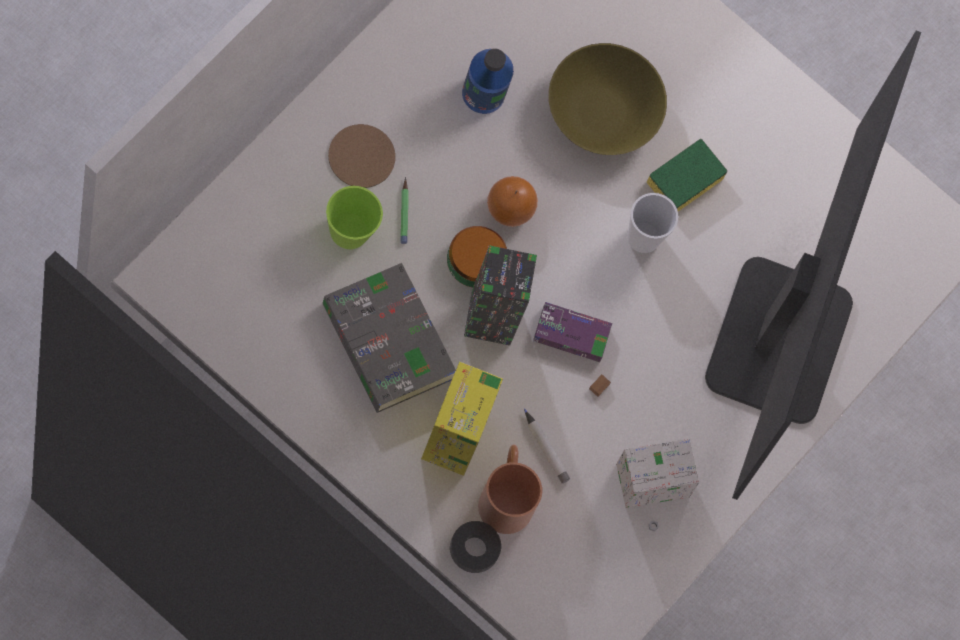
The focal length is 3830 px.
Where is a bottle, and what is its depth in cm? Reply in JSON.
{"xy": [487, 81], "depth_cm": 547.2}
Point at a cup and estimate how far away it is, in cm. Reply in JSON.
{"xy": [353, 216], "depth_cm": 548.9}
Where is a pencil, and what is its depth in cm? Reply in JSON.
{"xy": [404, 213], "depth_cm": 549.4}
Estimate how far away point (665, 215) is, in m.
5.495
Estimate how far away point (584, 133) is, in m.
5.573
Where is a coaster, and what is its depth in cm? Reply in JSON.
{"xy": [361, 155], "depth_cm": 552.0}
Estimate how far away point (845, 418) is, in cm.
635.4
